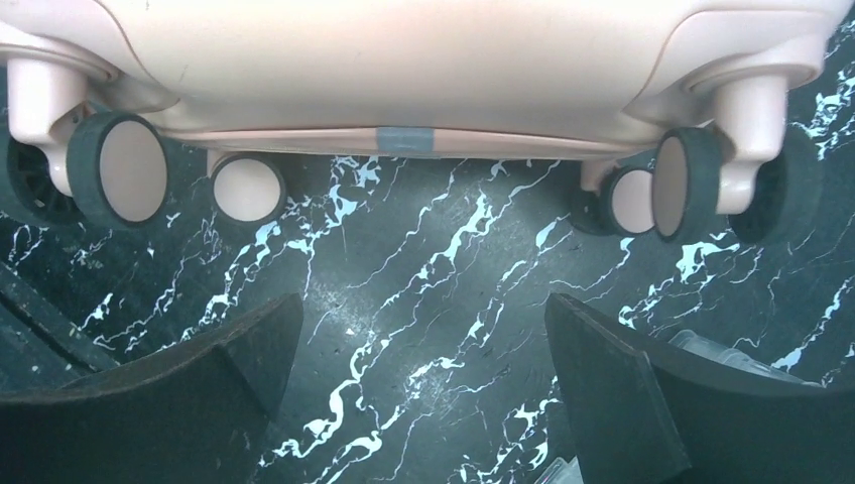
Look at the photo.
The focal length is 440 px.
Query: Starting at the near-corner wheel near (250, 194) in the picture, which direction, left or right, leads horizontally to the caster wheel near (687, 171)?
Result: right
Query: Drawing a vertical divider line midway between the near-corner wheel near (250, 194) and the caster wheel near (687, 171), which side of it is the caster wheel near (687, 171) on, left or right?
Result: right
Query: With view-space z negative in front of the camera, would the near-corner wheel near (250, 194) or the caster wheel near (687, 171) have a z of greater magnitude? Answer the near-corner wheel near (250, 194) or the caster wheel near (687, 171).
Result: the near-corner wheel
